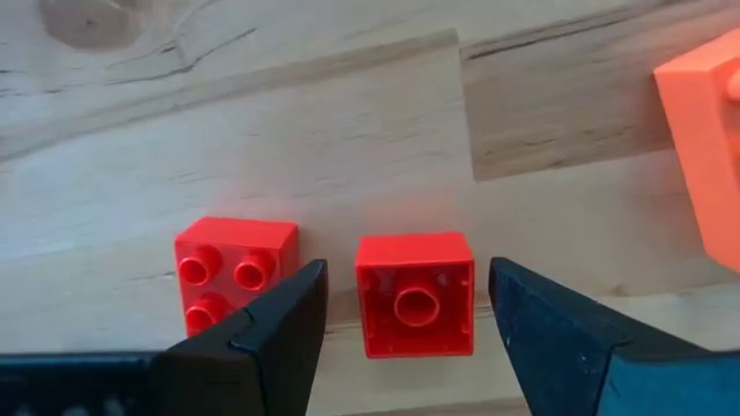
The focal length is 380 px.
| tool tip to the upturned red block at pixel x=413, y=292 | 6 millimeters |
